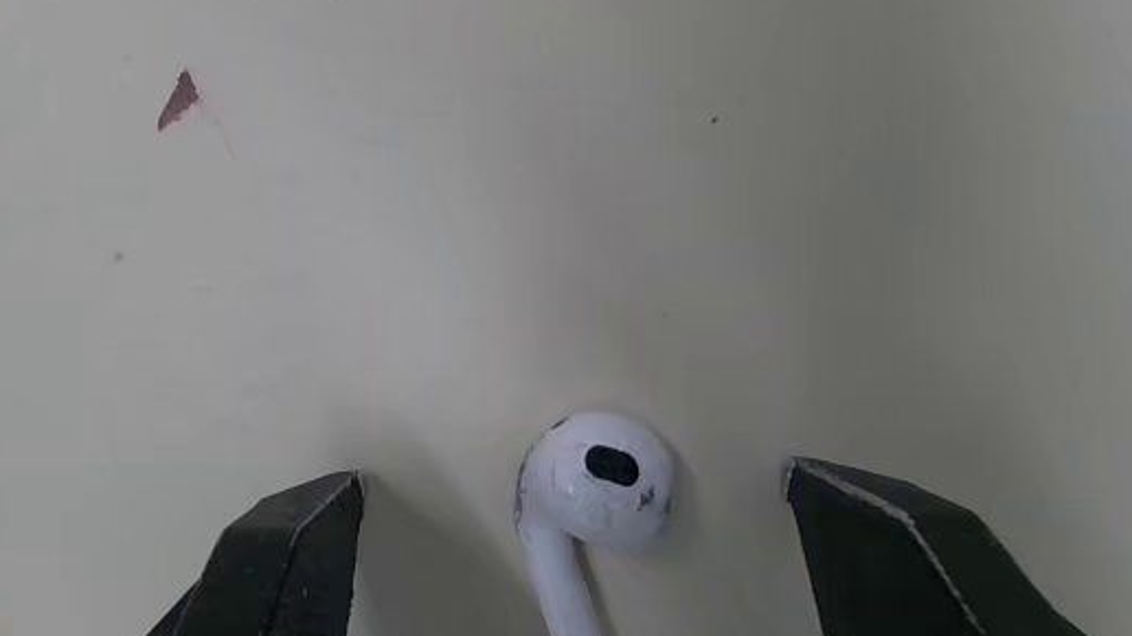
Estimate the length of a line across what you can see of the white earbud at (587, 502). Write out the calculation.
True span ≈ 2.4 cm
Edge pixels: (537, 599), (632, 419)
Span in the image = √((632 - 537)² + (599 - 419)²) = 204 px
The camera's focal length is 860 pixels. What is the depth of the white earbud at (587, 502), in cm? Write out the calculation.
Depth = focal length · true span / span in the image = 860 · 2.4 / 204 = 10.1 cm
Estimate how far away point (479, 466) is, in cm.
10.3
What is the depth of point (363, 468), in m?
0.104
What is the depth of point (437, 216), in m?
0.099
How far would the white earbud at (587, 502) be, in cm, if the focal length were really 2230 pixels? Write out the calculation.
Depth = focal length · true span / span in the image = 2230 · 2.4 / 204 = 26.2 cm
